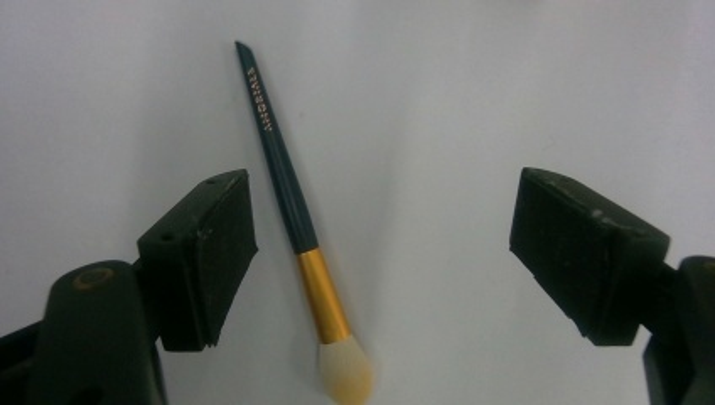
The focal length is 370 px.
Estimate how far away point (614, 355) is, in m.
0.205
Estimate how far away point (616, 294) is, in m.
0.070
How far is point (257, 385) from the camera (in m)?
0.179
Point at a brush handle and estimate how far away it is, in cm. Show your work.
Position in the image: (289, 194)
Edges: (238, 42), (307, 250)
Size in pixels = sqrt((307 - 238)^2 + (250 - 42)^2) = 219 px
Actual size ≈ 10.5 cm
Distance from the camera = focal length * actual size / size in pixels = 370 * 10.5 / 219 = 17.7 cm
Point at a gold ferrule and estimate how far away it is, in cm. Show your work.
Position in the image: (324, 301)
Edges: (307, 251), (336, 339)
Size in pixels = sqrt((336 - 307)^2 + (339 - 251)^2) = 93 px
Actual size ≈ 4.5 cm
Distance from the camera = focal length * actual size / size in pixels = 370 * 4.5 / 93 = 17.9 cm
